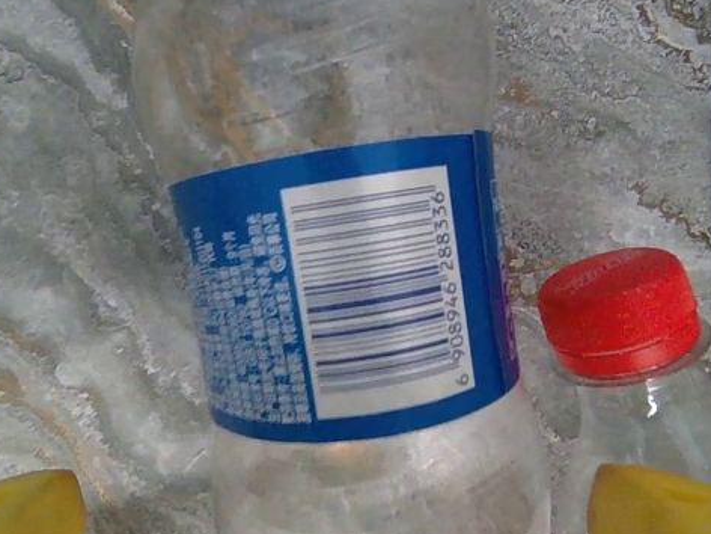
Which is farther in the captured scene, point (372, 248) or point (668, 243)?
point (668, 243)

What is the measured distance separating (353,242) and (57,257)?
2.92 inches

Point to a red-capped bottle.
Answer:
(619, 311)

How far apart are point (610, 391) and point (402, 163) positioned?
83 mm

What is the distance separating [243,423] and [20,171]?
7.3 cm

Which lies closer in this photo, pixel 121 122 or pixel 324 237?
pixel 324 237

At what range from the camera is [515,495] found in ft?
0.320

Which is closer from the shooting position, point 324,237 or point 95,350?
point 324,237

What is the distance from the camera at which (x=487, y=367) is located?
0.297ft

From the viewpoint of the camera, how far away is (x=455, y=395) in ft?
0.286

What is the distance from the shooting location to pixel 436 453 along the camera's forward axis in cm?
8.8

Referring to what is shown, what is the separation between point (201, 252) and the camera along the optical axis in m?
0.092

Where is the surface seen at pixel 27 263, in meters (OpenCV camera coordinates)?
(-0.069, -0.001, 0.120)

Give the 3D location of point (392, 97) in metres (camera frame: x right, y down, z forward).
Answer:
(0.005, -0.024, 0.086)

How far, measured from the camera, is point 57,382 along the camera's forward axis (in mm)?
124

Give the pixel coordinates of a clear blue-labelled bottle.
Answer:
[348, 293]

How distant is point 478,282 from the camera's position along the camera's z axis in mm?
90

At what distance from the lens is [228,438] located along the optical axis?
9.6 centimetres

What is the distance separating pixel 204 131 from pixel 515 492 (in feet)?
0.250
